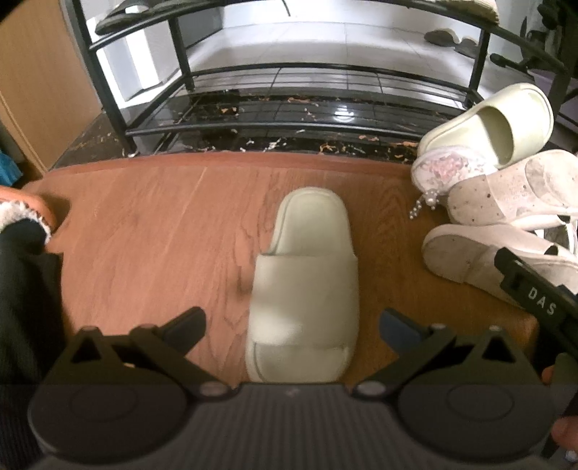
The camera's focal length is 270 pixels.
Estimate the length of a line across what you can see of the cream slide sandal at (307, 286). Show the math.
Real size ~ 9.9 cm
Opposite edges: (253, 281), (358, 291)
Apparent size = sqrt((358 - 253)**2 + (291 - 281)**2) = 105 px
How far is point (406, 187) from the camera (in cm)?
36.2
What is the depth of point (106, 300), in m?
0.29
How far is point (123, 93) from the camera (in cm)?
65.8
